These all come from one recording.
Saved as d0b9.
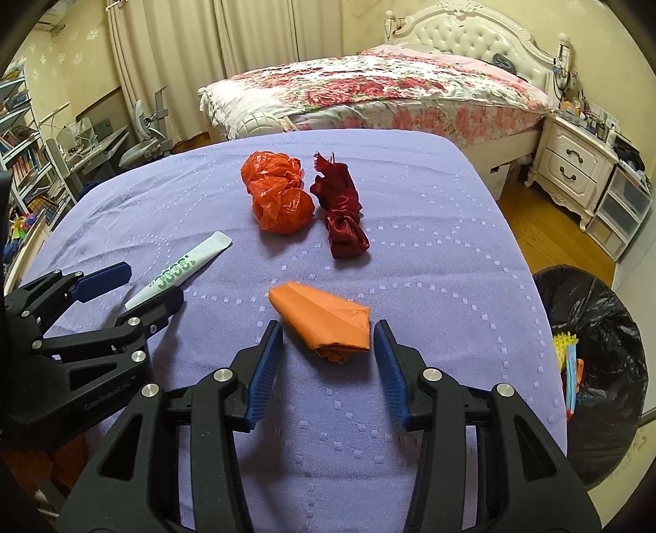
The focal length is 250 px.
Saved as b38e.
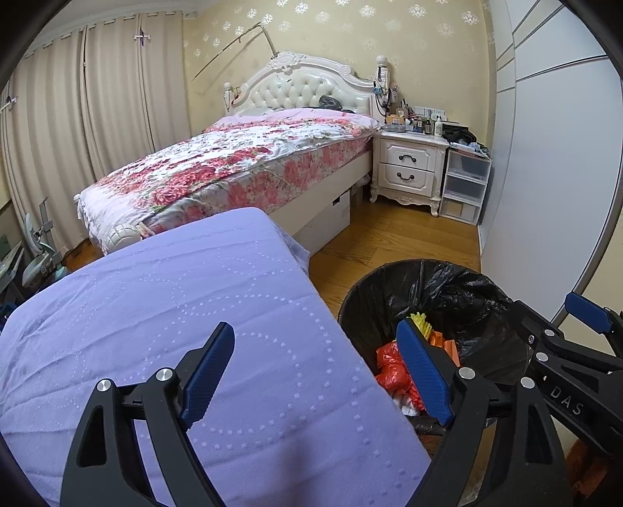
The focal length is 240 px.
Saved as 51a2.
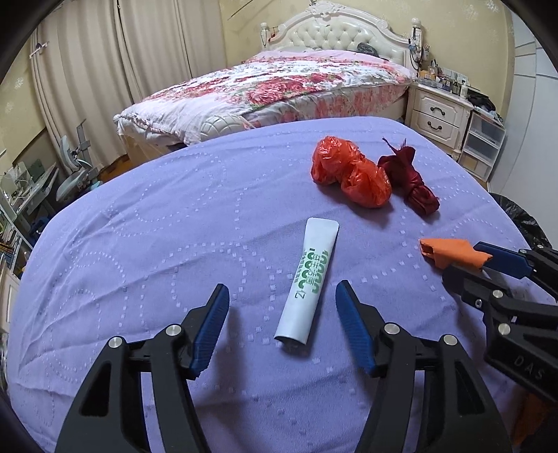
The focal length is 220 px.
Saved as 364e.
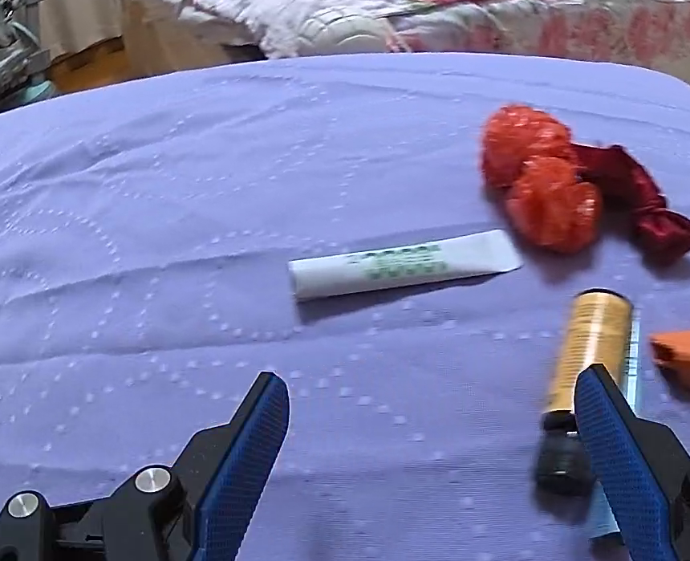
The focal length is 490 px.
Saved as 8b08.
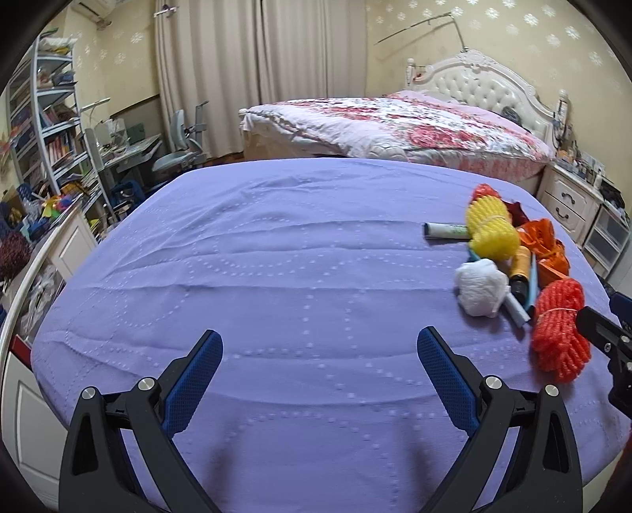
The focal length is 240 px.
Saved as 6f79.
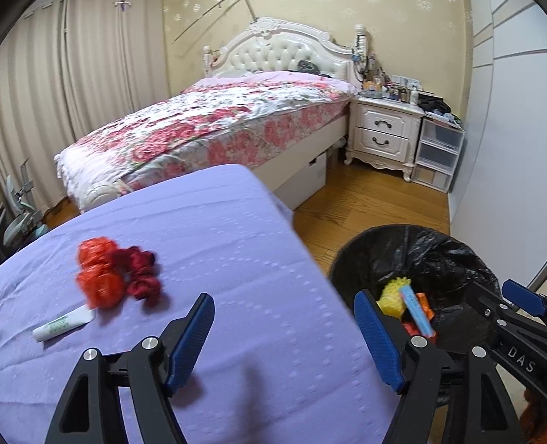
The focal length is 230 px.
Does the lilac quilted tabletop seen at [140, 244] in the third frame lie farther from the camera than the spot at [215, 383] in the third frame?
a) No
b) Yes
b

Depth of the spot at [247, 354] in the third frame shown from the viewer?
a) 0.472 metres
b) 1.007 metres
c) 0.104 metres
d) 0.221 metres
c

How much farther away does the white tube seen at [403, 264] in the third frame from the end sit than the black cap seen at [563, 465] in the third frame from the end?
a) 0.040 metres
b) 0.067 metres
b

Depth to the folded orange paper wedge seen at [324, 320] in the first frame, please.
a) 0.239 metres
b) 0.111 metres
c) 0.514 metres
b

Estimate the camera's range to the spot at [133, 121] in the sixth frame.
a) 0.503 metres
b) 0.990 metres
b

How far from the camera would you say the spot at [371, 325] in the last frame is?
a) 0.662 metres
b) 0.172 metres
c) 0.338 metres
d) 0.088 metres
d

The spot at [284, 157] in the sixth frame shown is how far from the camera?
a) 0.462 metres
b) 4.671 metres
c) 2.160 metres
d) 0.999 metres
d

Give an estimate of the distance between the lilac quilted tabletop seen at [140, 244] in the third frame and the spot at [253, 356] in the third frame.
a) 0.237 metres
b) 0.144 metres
b

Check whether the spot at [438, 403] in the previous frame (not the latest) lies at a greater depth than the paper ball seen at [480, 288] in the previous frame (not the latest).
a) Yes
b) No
b

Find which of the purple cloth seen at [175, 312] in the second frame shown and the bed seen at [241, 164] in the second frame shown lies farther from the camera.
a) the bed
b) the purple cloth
a

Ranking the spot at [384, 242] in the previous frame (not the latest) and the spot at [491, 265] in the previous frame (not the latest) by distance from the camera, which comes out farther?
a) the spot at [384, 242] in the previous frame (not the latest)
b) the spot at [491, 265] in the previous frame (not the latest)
a

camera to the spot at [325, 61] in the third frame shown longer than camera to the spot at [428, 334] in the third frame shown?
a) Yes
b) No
a

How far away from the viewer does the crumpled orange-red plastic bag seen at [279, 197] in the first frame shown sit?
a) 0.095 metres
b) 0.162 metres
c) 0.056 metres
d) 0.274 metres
b

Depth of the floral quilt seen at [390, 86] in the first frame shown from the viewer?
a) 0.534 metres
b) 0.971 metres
a

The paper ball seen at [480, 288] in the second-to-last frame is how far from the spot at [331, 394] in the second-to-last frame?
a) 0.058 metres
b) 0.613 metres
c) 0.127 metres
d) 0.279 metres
c

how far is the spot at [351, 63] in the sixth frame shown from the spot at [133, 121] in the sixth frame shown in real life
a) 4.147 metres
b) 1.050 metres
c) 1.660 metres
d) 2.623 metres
c

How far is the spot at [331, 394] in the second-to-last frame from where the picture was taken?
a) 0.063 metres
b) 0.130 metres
b

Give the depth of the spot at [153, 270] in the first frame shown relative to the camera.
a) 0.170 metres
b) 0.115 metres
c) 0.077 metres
a

